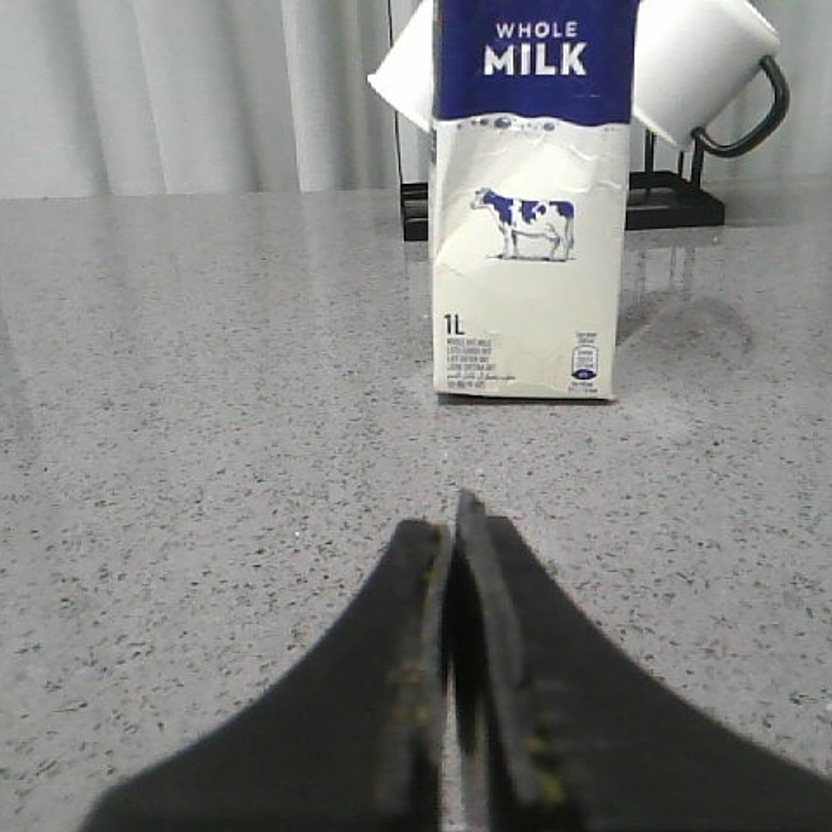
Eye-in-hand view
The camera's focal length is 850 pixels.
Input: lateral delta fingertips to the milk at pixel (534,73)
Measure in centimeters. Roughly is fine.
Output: 3 right
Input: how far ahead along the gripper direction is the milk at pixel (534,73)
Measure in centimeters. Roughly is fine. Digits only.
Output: 22
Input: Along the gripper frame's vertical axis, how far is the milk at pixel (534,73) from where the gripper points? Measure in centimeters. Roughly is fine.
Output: 7 up
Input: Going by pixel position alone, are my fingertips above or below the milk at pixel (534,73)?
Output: below
